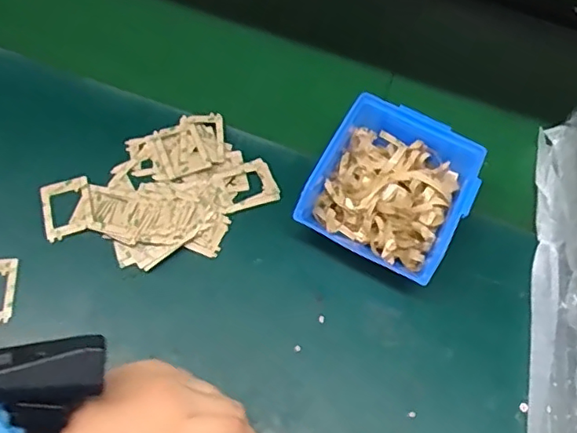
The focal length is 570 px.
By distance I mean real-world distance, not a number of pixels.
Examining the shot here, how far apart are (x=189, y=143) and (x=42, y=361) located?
0.24m

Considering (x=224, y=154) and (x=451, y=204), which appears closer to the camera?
(x=451, y=204)

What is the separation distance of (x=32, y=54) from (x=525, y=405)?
77.9 cm

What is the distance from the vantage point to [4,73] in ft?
2.73

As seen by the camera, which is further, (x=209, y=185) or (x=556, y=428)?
(x=209, y=185)

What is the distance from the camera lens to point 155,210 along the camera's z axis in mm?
497

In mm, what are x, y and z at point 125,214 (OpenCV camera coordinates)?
(-140, -2, 498)

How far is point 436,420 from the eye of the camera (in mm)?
447

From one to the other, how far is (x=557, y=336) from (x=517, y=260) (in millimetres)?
74

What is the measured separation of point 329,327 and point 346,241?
72 millimetres

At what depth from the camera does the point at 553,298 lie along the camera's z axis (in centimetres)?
47.4

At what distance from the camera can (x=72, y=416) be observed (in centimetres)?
37.0

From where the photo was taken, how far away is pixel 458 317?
48.4 centimetres

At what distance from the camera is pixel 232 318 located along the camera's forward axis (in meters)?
0.48

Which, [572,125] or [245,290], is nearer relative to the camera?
[245,290]

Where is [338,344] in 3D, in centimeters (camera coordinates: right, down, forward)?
(4.1, 10.4, 47.1)

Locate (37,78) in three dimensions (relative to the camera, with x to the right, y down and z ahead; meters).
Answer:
(-0.389, -0.214, 0.889)

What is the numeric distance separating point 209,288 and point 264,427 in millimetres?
119

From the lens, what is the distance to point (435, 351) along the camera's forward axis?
1.546 feet

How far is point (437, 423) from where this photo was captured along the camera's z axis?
44.6 cm

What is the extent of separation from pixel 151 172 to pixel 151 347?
0.16 meters
